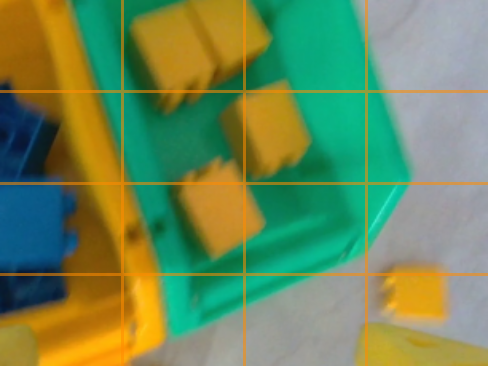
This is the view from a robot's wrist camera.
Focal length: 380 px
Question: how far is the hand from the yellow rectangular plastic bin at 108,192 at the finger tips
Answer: 64 millimeters.

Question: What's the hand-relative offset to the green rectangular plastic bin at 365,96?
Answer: Right: 77 millimeters / up: 42 millimeters / forward: 102 millimeters.

